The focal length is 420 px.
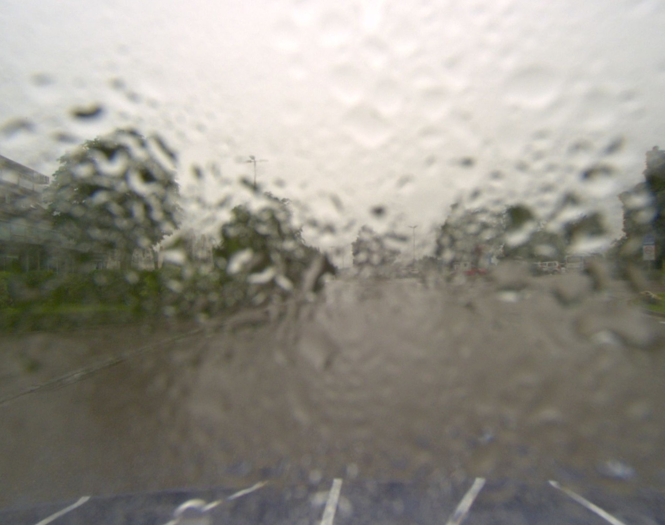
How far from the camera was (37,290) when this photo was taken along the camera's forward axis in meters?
14.8

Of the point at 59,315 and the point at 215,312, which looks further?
the point at 215,312

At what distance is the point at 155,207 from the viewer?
17372 millimetres

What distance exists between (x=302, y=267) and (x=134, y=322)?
15177 mm

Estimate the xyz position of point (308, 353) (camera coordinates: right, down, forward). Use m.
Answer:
(-0.46, 1.73, 8.01)

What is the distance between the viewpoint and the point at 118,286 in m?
13.6

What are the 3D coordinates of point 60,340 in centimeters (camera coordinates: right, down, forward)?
(-659, 188, 1028)

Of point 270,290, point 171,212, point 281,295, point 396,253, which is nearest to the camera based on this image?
point 171,212

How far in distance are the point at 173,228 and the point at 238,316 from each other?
22.6 feet

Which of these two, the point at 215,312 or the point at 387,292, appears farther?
the point at 387,292

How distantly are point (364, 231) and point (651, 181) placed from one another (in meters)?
43.5

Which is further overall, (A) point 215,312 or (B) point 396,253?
(B) point 396,253

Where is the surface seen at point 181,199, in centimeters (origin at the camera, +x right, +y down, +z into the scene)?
(-676, -279, 1899)

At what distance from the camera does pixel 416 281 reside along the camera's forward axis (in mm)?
37066

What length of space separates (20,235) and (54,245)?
3763mm

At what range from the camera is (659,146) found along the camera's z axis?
2523cm

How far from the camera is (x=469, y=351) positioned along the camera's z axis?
7.73 metres

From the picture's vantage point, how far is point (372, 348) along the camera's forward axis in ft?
26.9

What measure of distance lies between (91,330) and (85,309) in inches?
65.3

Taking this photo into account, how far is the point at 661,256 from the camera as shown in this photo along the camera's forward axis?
82.7 ft

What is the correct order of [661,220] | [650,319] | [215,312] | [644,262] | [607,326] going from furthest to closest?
[644,262]
[661,220]
[215,312]
[650,319]
[607,326]

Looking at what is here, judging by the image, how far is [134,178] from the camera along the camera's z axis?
16861 millimetres

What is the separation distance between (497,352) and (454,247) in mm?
28938
